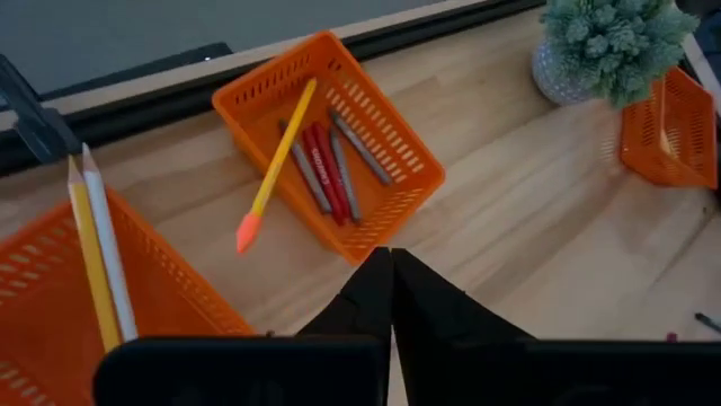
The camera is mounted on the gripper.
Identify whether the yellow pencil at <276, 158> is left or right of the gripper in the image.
Left
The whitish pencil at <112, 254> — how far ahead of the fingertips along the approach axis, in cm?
8cm
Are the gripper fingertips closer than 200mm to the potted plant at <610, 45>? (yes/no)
No
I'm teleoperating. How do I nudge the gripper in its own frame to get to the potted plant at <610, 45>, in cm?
23cm to the right, 8cm up, 29cm forward
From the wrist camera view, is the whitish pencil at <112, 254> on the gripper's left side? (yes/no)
Yes
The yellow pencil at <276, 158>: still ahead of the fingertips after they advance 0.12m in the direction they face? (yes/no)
Yes
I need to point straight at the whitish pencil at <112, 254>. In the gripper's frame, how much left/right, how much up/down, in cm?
15cm to the left, 4cm down
